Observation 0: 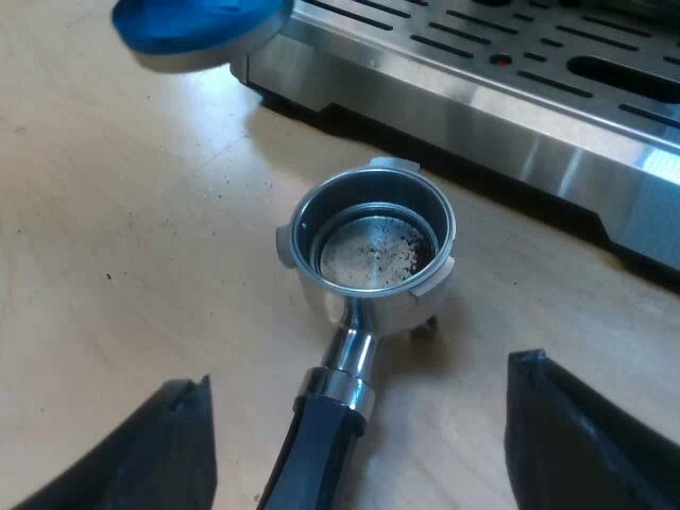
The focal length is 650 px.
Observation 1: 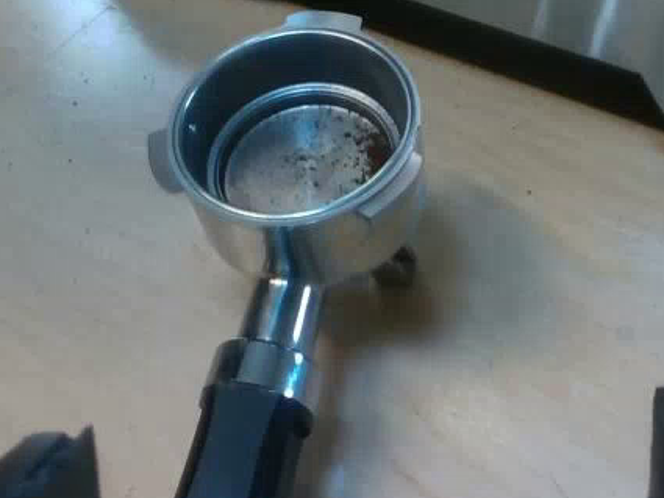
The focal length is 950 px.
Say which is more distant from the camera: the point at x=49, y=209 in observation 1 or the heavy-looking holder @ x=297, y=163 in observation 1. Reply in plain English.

I think the point at x=49, y=209 in observation 1.

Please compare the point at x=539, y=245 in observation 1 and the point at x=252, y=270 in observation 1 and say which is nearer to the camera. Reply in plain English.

It looks like the point at x=252, y=270 in observation 1 is nearer.

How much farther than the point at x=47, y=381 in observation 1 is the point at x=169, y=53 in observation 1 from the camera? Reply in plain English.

Around 3 in deeper.

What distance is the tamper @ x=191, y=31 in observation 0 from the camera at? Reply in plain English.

I'd say 7 in.

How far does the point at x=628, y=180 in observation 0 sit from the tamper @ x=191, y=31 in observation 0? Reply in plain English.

I'd say 7 in.

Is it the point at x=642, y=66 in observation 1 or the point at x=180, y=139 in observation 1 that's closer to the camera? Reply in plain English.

The point at x=180, y=139 in observation 1, I think.

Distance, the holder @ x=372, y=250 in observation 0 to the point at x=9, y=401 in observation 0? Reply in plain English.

Somewhere around 6 in.

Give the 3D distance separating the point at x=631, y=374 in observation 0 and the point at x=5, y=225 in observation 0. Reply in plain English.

Approximately 12 in.

